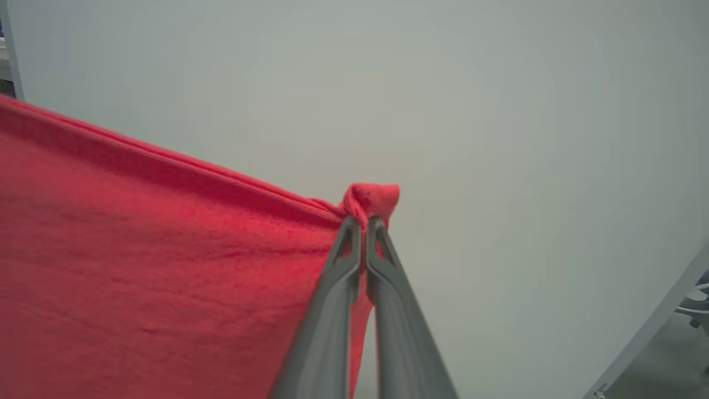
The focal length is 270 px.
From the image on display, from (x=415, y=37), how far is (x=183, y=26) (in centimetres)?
34.5

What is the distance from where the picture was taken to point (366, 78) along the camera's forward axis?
0.373 meters

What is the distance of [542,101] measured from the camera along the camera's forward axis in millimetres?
354

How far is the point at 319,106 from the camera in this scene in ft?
1.249

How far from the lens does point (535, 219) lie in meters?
0.378

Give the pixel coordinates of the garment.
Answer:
[166,266]

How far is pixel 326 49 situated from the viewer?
1.233 ft

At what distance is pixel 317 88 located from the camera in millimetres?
383

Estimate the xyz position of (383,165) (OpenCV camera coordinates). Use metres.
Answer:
(0.040, -0.042, 0.353)

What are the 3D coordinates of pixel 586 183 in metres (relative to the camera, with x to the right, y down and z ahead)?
(0.318, -0.021, 0.360)

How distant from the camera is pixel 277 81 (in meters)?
0.395

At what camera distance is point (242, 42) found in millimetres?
392

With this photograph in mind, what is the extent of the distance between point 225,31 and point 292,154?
0.667ft

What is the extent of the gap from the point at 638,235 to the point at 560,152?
0.563ft

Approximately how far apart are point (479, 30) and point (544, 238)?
30.4 cm
